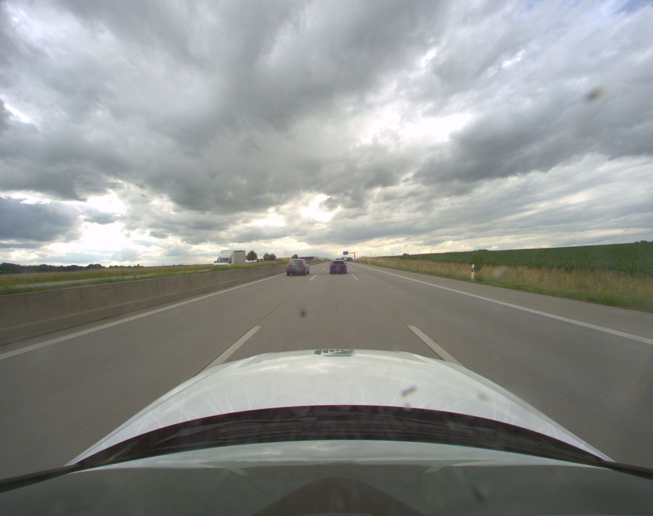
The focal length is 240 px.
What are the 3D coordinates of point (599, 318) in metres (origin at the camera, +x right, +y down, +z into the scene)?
(6.39, 1.46, 5.82)

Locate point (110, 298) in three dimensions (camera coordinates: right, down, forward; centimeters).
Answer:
(-620, 115, 687)

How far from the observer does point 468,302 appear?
8043mm

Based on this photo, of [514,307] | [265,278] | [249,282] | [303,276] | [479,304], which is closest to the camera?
[514,307]

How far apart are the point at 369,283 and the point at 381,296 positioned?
16.8 ft

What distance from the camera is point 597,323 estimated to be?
536cm

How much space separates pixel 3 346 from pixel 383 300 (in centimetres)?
890

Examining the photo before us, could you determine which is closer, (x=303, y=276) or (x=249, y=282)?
(x=249, y=282)

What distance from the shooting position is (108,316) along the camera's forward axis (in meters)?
6.70

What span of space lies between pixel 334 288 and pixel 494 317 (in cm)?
739

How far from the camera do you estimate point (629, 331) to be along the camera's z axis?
479cm

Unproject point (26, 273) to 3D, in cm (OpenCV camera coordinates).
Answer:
(-2853, 155, 2289)

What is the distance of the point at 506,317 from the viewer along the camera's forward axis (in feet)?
20.0

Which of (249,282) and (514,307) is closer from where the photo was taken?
(514,307)

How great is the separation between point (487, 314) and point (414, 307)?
1.87m

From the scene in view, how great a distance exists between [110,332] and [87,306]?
5.49ft

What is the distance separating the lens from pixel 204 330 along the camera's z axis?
5316 millimetres

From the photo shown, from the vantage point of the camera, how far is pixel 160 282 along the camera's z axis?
894 centimetres

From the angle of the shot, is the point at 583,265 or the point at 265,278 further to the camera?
the point at 583,265

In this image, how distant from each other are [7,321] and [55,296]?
925 millimetres

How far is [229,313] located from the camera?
693 centimetres

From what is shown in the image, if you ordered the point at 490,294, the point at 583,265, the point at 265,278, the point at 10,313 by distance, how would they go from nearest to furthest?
1. the point at 10,313
2. the point at 490,294
3. the point at 265,278
4. the point at 583,265

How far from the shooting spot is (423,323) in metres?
5.61
